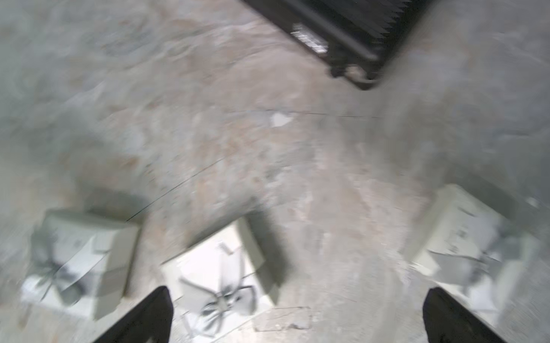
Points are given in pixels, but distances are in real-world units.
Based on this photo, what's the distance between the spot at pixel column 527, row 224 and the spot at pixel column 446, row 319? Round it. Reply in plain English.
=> The distance from the spot at pixel column 527, row 224 to the spot at pixel column 446, row 319 is 0.23 m.
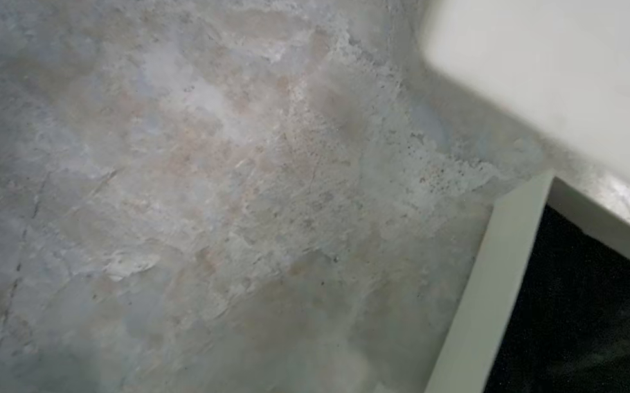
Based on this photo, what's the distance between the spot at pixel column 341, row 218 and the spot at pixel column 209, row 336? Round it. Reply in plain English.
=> The distance from the spot at pixel column 341, row 218 to the spot at pixel column 209, row 336 is 0.05 m.
